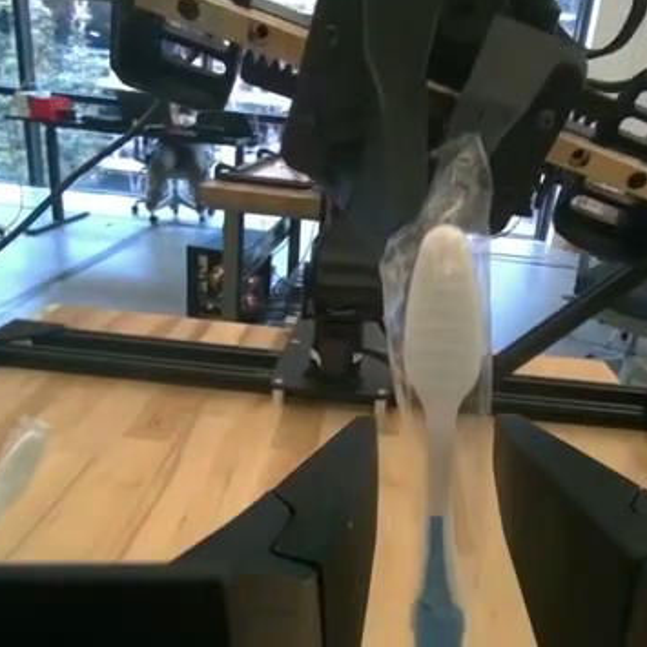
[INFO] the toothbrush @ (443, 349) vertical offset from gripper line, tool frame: up by 1.8 cm
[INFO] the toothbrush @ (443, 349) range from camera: 9.9 cm
